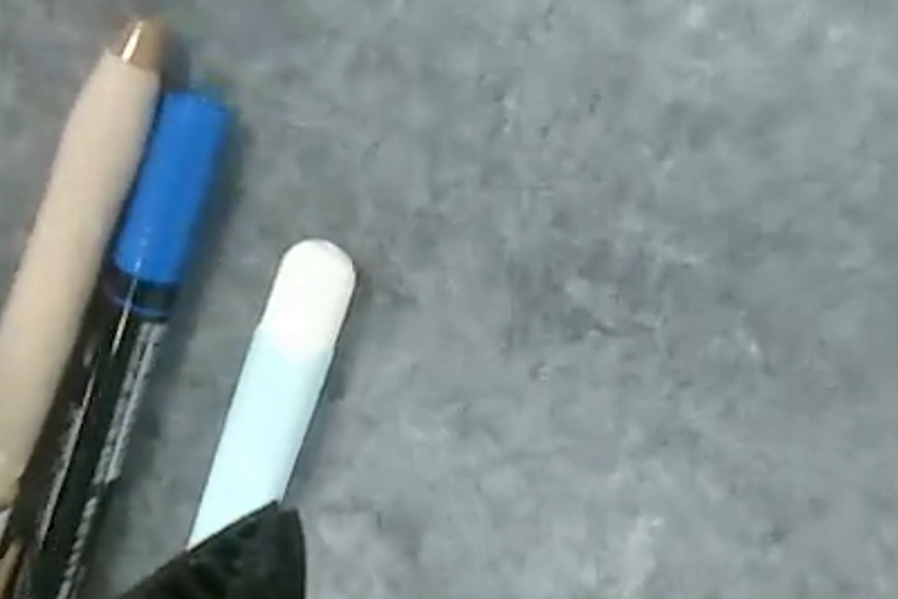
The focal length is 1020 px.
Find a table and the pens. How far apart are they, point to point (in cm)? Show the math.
Table: pixel (681, 214), depth ≈ 14.2 cm
Pens: pixel (153, 259), depth ≈ 14.0 cm
Gap across the image ≈ 7.3 cm
Depth gap = 14.2 - 14.0 = 0.2 cm
Total distance = √(gap across the image² + depth gap²) = √(7.3² + 0.2²) = 7.3 cm
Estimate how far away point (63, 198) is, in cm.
13.7
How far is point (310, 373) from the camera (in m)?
0.147
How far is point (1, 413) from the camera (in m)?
0.151
